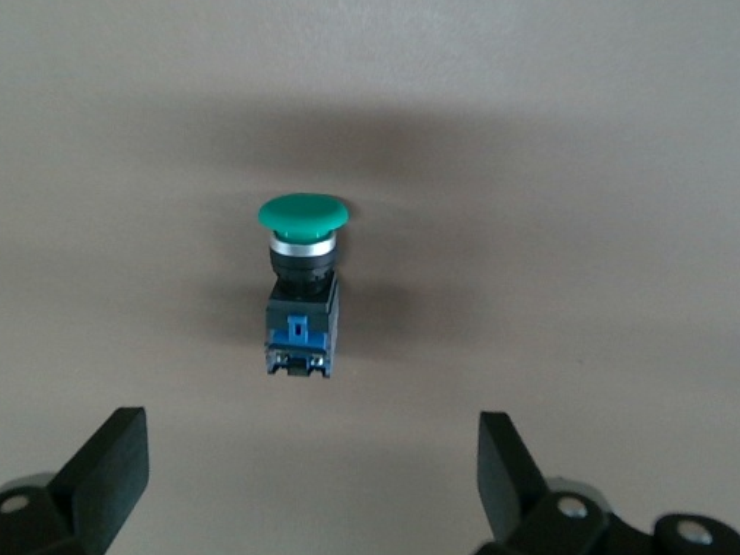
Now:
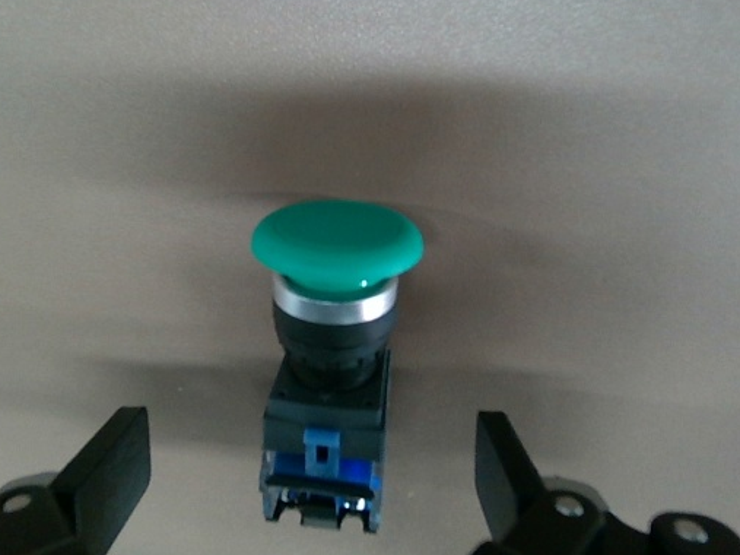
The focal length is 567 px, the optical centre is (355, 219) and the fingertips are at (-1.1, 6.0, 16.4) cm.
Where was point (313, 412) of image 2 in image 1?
[292, 305]
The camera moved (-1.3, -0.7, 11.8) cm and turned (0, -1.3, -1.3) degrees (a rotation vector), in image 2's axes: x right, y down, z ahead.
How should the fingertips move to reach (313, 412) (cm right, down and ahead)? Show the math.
Same point in image 1: (292, 305)
Lens distortion: small
Without the rotation = (292, 305) rotated by (0, 1.3, 1.3) degrees = (303, 304)
Parallax in y = 304 − 412 = -108 px
Pixels from centre = 304 − 219 = 85 px
Depth = (focal length × move down − pixels from centre × move ahead) ÷ parallax = (567 × (-0.7) − 85 × 11.8) ÷ (-108) = (-396.9 − 1003) ÷ (-108) = -1399.9 ÷ (-108) = 13.0 cm
Right of the camera = (x − centre x) × depth ÷ focal length = (313 − 355) × 13.0 ÷ 567 = -1.0 cm
Down from the camera = (y − centre y) × depth ÷ focal length = (412 − 219) × 13.0 ÷ 567 = 4.4 cm
Offset = (right, down, depth) − fingertips = (-1.0, 4.4, 13.0) − (-1.1, 6.0, 16.4) = (0.1, -1.6, -3.4) cm
Between the fingers? no
